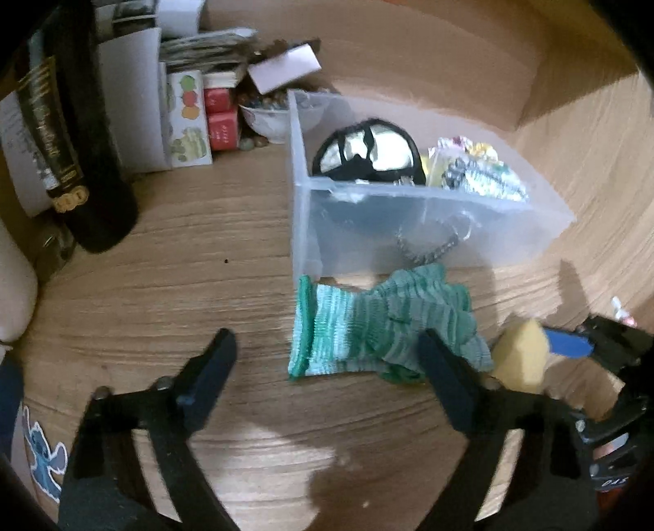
> Estimate the true distance between the bowl near (270, 119) and the green knit glove near (376, 331). Tell me briefly.
Just about 22.6 cm.
> What's the depth to the bowl near (270, 119)? Answer in a sentence.
I'd estimate 22.2 cm.
> What's the depth of the green knit glove near (376, 331) in this frame? Tell me briefly.
Somewhere near 11.5 cm.
> Along the viewing direction, how far away is the point at (130, 362)? Answer in a sentence.
It's roughly 10.5 cm from the lens.
